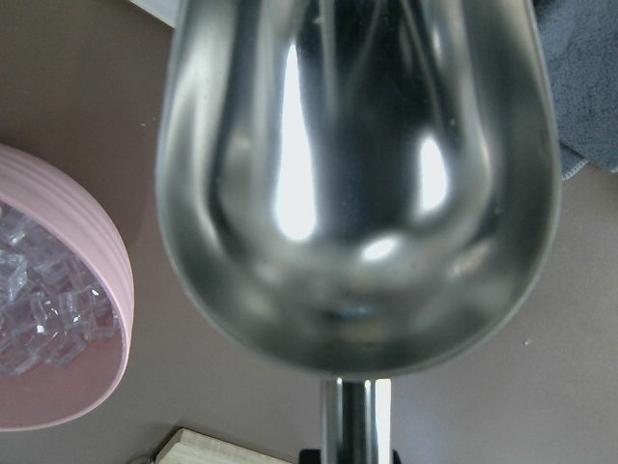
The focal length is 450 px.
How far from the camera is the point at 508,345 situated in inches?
15.96

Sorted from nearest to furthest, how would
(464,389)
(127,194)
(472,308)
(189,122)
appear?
(472,308) < (189,122) < (127,194) < (464,389)

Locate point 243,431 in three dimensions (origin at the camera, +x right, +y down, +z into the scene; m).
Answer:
(-0.069, 0.209, 0.465)

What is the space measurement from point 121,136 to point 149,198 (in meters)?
0.047

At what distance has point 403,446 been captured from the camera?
1.596 ft

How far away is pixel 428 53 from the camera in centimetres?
14.6

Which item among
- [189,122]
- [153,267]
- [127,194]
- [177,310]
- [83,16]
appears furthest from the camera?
[177,310]

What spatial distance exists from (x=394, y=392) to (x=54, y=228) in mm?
342

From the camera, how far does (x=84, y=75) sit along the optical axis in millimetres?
267

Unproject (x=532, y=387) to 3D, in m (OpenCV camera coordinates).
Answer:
(0.219, 0.154, 0.438)

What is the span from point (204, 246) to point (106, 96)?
0.204 m

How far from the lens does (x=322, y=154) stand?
123 mm

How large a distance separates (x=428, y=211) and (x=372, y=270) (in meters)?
0.029

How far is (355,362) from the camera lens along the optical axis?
0.313 feet

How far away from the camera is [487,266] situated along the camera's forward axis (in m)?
0.122

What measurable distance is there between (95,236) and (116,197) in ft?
0.249

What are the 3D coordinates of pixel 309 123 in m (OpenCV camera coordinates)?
(0.000, -0.031, 0.128)

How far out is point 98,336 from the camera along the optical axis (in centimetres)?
31.1

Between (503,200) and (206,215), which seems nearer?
(206,215)

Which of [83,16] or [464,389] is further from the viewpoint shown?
[464,389]

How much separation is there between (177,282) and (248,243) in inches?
10.39

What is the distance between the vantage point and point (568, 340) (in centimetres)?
40.4

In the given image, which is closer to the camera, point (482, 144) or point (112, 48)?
point (482, 144)
